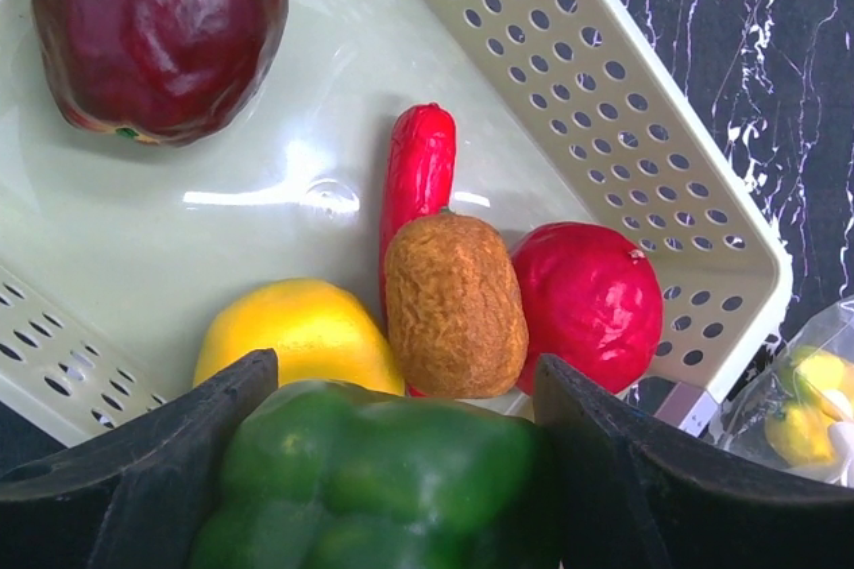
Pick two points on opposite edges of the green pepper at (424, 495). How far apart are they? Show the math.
True span: about 5.8 cm
Endpoints: (219, 495), (556, 495)
Span in pixels = 556 - 219 = 337 px
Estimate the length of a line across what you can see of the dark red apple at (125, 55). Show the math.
True span: about 6.7 cm
Endpoints: (42, 55), (274, 55)
Span in pixels = 274 - 42 = 232 px
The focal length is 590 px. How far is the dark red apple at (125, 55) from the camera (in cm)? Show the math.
Depth = focal length * true span / span in pixels = 590 * 6.7 / 232 = 17.0 cm
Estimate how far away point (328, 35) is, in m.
0.238
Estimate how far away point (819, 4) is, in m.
0.338
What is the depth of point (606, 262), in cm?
21.7
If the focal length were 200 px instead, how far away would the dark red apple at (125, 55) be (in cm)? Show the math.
Depth = focal length * true span / span in pixels = 200 * 6.7 / 232 = 5.8 cm
